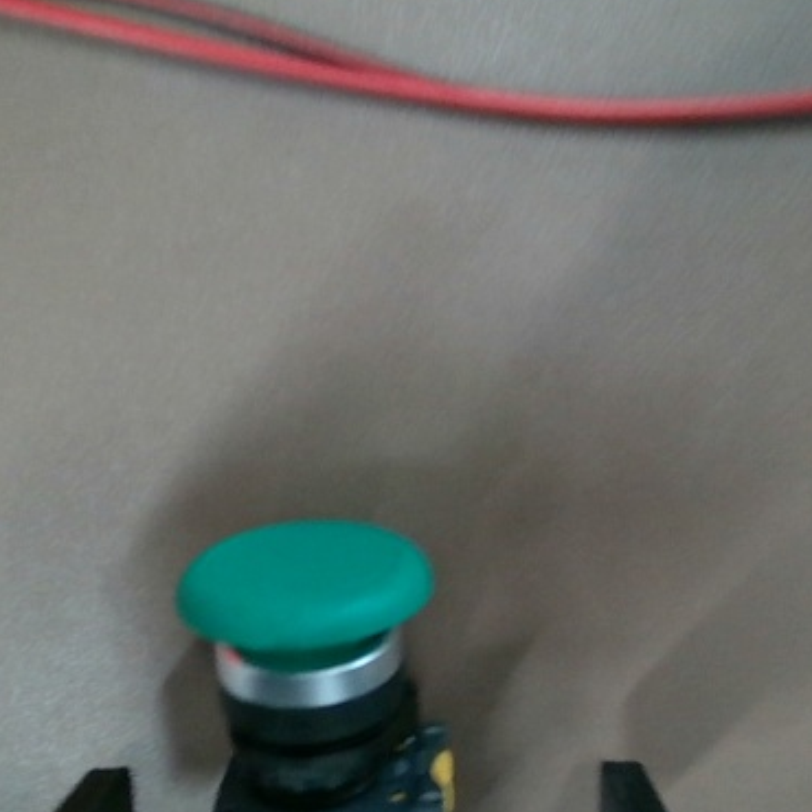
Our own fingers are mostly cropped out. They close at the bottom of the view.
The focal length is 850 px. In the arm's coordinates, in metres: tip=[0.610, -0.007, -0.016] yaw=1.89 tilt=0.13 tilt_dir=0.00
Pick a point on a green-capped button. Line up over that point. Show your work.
Green-capped button: pixel (308, 591)
Where the gripper would land: (370, 789)
Error right in the image ≈ -0.004 m
Error up in the image ≈ 0.053 m
Image right, in the arm's axes = (cos(yaw), sin(yaw)) = (cos(1.89), sin(1.89)) = (-0.314, 0.949)
Image up, in the arm's axes = (-sin(yaw), cos(yaw)) = (-0.949, -0.314)
Move = error right * image right + error up * image up = -0.004 * (-0.314, 0.949) + 0.053 * (-0.949, -0.314) = (-0.049, -0.020) m
Goal = tip + move = (0.610, -0.007) + (-0.049, -0.020) = (0.561, -0.027) m
Distance to move = sqrt((-0.049)^2 + (-0.020)^2) = 0.053 m
Lined up before the move (within 0.02 m)? 0.053 >= 0.02, so no
